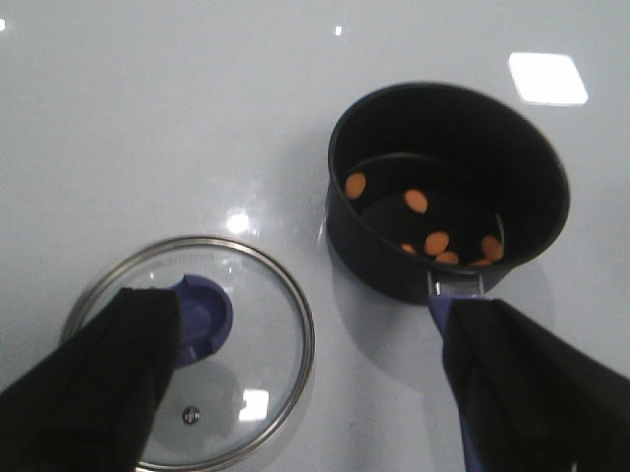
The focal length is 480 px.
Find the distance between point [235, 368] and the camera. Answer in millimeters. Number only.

341

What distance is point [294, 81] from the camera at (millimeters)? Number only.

495

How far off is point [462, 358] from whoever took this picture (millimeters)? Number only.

101

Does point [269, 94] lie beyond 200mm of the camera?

yep

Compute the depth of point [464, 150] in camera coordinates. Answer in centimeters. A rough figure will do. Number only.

43

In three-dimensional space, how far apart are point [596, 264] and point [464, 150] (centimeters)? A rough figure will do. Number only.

14

